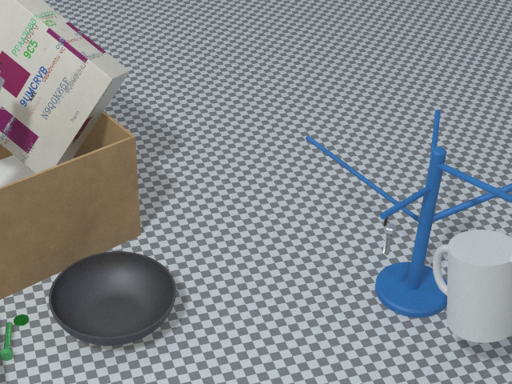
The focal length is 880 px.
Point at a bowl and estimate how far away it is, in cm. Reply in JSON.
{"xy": [112, 298], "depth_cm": 115.9}
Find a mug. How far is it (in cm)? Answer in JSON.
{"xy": [478, 285], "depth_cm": 98.1}
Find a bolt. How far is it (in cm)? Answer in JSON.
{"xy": [6, 350], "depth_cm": 106.6}
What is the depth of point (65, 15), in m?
1.82
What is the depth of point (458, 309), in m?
1.01
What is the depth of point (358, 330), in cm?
113.3
